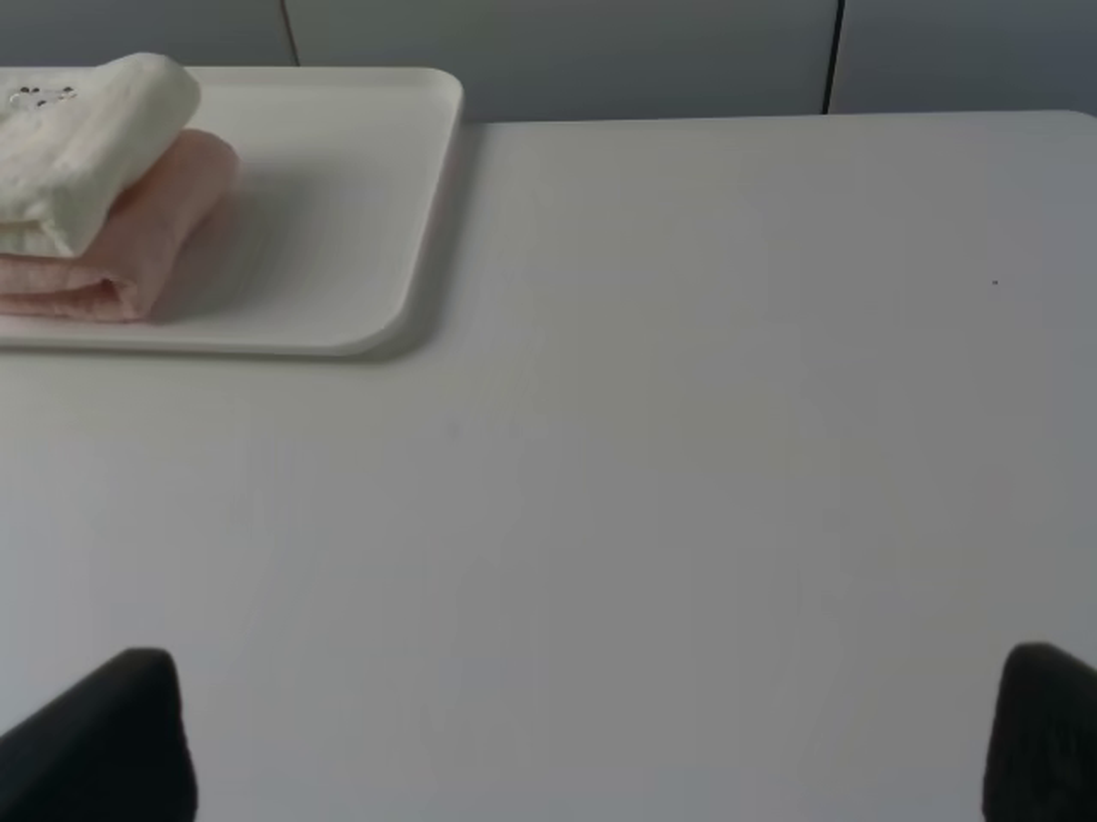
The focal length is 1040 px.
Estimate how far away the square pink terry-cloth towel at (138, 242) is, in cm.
54.8
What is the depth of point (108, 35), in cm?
70.5
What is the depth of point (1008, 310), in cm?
51.1
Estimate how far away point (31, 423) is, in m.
0.482
